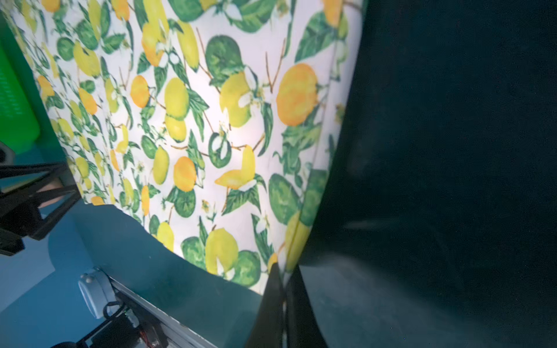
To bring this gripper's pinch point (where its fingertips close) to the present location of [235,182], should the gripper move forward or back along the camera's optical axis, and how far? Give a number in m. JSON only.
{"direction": "forward", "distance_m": 0.019}

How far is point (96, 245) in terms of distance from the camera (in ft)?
1.412

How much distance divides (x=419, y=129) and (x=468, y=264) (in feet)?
0.164

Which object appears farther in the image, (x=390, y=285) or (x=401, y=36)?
(x=390, y=285)

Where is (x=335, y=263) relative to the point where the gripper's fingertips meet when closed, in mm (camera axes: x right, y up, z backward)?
(25, 5, -7)

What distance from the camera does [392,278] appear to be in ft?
0.288

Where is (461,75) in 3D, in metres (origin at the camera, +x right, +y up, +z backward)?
(0.055, 0.026, -0.058)

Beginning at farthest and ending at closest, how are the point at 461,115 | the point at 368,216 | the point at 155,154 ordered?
the point at 155,154, the point at 368,216, the point at 461,115

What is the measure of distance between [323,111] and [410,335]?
0.105 meters

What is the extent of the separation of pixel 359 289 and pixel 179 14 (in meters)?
0.163

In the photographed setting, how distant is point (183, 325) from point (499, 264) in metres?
0.327

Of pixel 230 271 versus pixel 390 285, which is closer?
pixel 390 285

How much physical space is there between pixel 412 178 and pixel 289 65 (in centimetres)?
6.3

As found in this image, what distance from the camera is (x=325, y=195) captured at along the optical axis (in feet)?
0.308

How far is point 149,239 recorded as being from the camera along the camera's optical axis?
24.0 centimetres

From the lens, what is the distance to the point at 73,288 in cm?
53.8

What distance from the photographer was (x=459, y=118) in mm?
61

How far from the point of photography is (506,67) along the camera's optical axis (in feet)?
0.174

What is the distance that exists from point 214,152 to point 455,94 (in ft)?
0.357

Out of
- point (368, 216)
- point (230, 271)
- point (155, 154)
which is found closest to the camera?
point (368, 216)

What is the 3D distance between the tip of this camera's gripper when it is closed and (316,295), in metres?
0.034

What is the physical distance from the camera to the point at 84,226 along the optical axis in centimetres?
44.3

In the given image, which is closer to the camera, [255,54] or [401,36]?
[401,36]

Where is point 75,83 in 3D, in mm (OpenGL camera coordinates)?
(-193, 75, -186)

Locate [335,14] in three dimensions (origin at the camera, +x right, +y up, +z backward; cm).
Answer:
(2.0, 4.9, -6.6)

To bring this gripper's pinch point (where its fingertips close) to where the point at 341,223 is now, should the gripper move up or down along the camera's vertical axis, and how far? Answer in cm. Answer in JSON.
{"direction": "up", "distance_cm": 2.6}

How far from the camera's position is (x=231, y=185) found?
116mm
